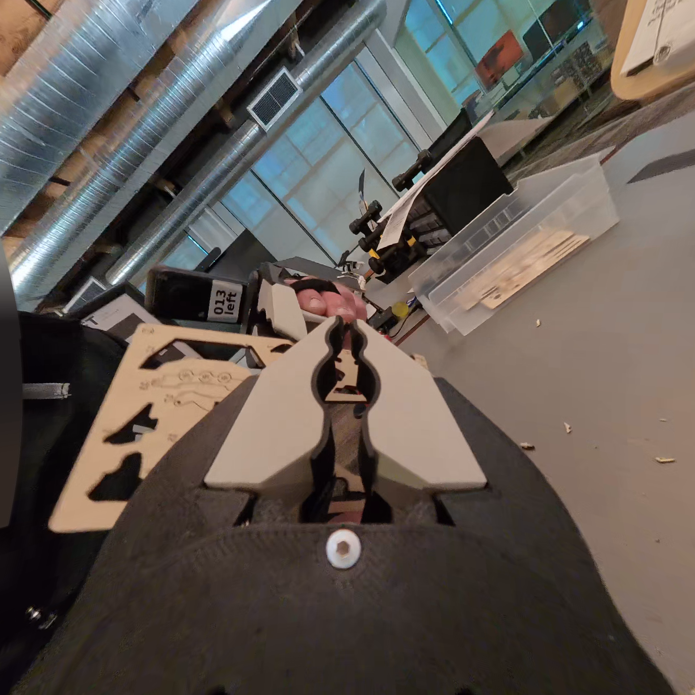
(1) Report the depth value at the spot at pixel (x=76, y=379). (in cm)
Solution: 23.8
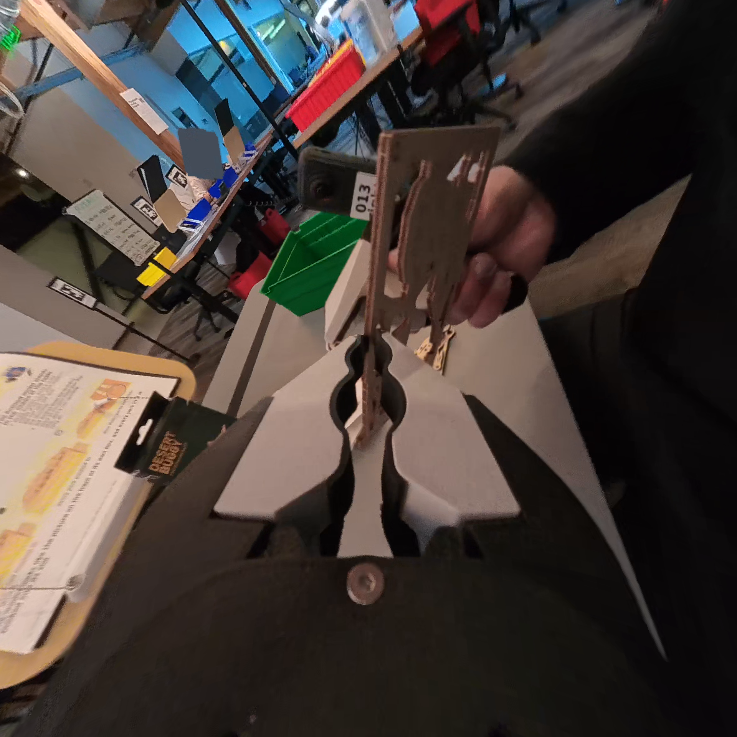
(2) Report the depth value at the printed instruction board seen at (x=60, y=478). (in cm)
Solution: 34.5
